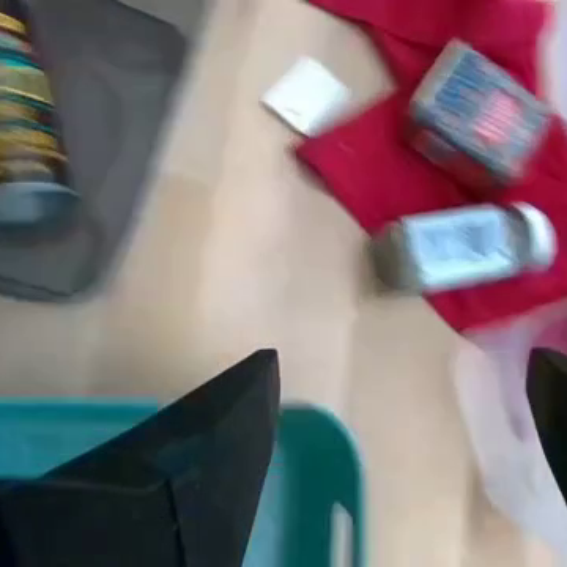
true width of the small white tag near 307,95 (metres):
0.043
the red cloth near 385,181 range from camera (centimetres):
34.0
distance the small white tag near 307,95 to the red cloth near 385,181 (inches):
3.0
